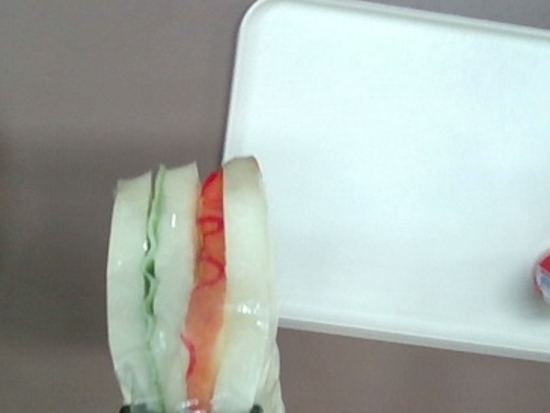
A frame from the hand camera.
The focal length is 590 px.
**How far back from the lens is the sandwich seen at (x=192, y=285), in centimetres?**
15.4

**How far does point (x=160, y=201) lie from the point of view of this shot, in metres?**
0.170

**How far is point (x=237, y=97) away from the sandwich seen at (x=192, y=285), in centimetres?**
32.9

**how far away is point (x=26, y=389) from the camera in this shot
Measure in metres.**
0.535

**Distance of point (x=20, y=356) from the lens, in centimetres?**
52.6

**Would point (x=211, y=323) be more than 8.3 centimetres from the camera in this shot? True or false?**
True.

